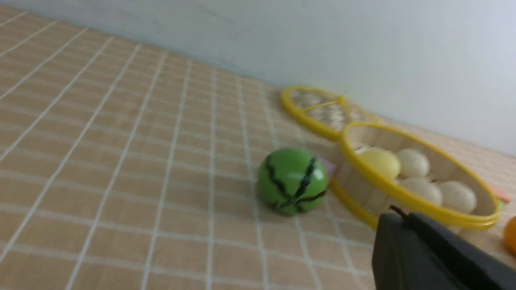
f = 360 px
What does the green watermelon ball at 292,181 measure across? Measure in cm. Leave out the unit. 7.5
